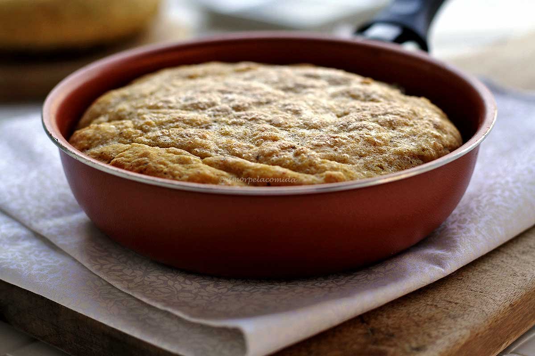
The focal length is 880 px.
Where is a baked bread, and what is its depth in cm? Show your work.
Position in the image: (262, 126)
Endpoints: (78, 126), (458, 131)
Size in pixels = √((458 - 78)² + (131 - 126)²) = 380 px
Actual size ≈ 17.7 cm
Depth = focal length · actual size / size in pixels = 880 · 17.7 / 380 = 41.0 cm
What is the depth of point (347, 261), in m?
0.37
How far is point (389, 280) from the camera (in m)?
0.37
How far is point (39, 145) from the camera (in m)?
0.52
